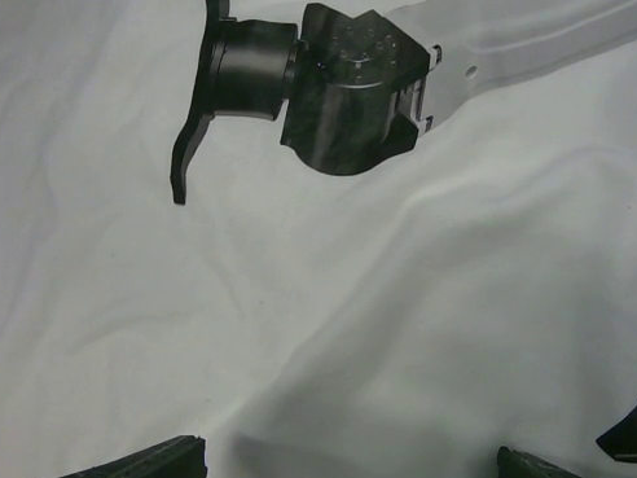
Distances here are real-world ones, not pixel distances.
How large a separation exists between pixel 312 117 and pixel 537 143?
0.075 meters

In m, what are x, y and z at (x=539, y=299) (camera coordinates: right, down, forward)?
(0.061, 0.017, 0.137)

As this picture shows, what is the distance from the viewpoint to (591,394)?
12.8 centimetres

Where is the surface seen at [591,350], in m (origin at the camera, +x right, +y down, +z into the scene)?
(0.072, 0.029, 0.129)

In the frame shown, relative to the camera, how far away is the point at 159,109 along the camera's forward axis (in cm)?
20.7

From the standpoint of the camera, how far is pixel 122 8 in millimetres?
227

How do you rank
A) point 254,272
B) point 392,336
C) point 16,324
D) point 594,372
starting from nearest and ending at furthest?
point 594,372, point 392,336, point 254,272, point 16,324

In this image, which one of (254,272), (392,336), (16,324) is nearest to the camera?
(392,336)

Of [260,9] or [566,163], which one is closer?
[566,163]

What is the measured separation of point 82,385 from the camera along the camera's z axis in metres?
0.201

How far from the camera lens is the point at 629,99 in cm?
13.4

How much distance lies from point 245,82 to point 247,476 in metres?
0.137

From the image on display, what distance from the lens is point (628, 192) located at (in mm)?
131

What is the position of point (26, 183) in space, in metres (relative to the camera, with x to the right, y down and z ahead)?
(-0.130, -0.025, 0.233)

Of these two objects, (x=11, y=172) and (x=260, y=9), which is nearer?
(x=260, y=9)

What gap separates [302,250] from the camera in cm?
17.0

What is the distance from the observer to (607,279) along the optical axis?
0.130 m

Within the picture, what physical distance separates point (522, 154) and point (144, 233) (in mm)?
139

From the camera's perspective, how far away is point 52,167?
0.228m

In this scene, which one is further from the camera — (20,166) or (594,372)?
(20,166)

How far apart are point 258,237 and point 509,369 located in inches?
3.59

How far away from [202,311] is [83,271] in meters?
0.061
